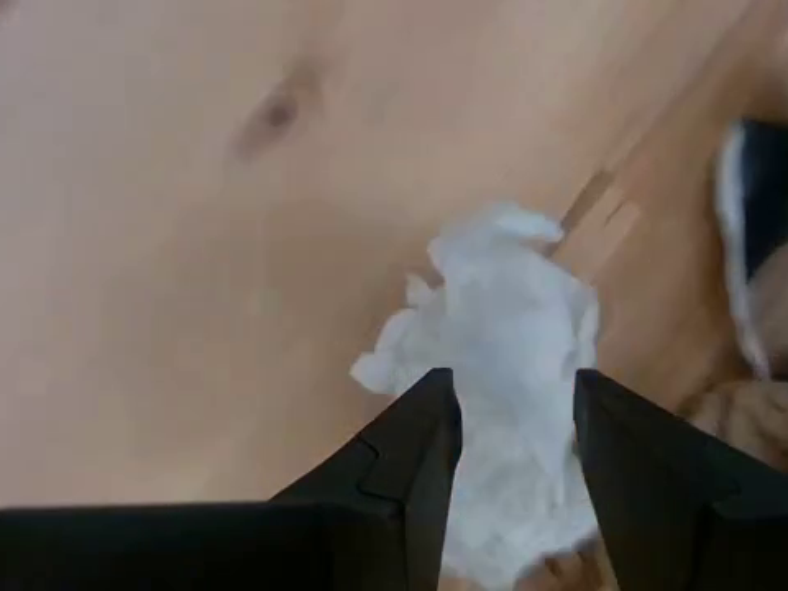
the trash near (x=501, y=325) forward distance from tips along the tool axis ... 23 mm
